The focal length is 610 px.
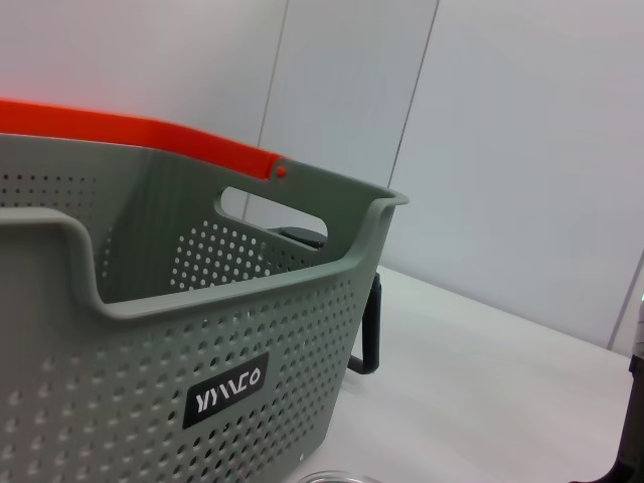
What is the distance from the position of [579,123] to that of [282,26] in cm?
45.2

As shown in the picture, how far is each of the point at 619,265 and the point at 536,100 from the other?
0.846ft

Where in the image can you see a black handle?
(371, 324)

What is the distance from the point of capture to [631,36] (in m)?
0.815

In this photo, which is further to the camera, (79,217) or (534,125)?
(534,125)

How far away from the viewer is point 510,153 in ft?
2.981

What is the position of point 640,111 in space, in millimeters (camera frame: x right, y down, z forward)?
(428, -178, 817)

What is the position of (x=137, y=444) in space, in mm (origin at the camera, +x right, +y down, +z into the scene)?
(-73, 81, 253)

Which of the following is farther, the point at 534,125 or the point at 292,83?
the point at 534,125

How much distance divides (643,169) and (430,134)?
0.994 feet

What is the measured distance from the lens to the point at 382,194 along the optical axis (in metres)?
0.437

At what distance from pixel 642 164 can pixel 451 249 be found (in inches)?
11.34

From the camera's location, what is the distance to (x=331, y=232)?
466mm

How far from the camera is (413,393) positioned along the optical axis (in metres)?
0.581

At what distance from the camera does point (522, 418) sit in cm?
58.5

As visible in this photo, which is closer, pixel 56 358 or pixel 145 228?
pixel 56 358

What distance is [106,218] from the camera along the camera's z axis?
0.510m

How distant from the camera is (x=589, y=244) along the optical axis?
0.866 meters
